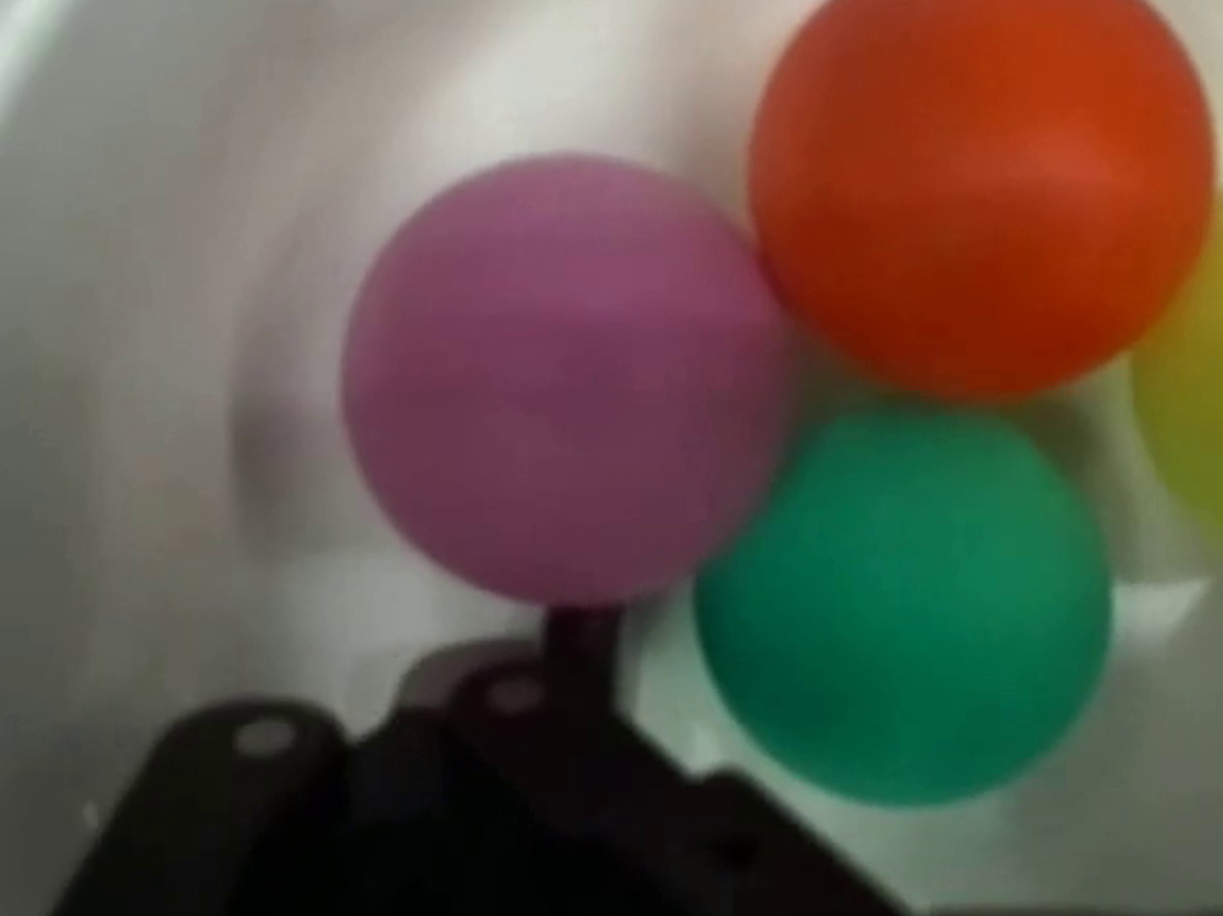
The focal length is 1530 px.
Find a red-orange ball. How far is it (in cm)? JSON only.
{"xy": [986, 119], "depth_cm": 11.6}
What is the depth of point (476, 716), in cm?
11.7
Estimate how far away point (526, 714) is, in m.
0.118
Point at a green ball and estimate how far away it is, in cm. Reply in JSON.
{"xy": [902, 610], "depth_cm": 13.3}
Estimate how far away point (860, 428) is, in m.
0.138
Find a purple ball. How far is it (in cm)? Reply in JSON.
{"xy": [568, 380], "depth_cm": 12.6}
